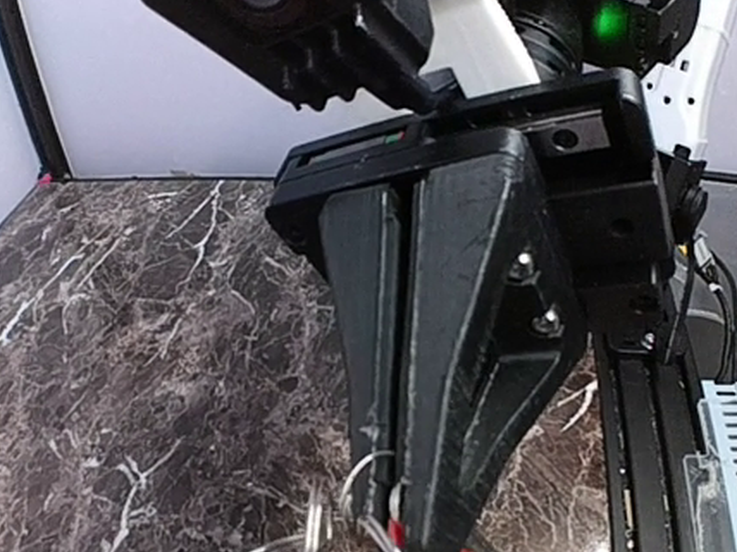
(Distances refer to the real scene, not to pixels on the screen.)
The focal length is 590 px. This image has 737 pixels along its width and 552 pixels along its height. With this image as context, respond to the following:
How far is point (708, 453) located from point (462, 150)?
0.361 m

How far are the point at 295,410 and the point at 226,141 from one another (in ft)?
1.446

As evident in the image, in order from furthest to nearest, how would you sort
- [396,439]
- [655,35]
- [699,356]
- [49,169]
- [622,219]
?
[49,169], [699,356], [655,35], [622,219], [396,439]

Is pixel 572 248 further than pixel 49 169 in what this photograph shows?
No

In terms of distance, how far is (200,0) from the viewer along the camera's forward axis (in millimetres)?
90

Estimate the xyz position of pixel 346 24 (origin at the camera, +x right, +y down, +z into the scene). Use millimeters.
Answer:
(-4, -43, 95)

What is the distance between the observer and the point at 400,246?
0.125m

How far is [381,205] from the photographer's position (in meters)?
0.128

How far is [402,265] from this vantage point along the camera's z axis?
0.124 m

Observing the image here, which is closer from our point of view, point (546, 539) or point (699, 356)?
point (546, 539)

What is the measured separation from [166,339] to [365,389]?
42.5 cm

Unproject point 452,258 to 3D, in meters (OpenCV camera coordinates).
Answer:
(0.016, -0.003, 0.114)

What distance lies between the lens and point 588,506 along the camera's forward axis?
0.350 m

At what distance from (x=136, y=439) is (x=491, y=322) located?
15.14 inches

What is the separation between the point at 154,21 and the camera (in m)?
0.652

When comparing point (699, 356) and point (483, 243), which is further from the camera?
point (699, 356)

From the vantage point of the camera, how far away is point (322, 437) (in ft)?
1.352

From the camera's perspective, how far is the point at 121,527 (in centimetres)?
36.3

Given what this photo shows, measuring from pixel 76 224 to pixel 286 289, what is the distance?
0.310 meters

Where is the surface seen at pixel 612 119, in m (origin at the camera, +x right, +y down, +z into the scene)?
(0.054, -0.035, 0.120)

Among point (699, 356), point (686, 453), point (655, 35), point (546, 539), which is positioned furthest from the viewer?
point (699, 356)

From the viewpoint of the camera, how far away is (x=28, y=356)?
1.618 feet

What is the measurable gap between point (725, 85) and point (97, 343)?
2.346 feet
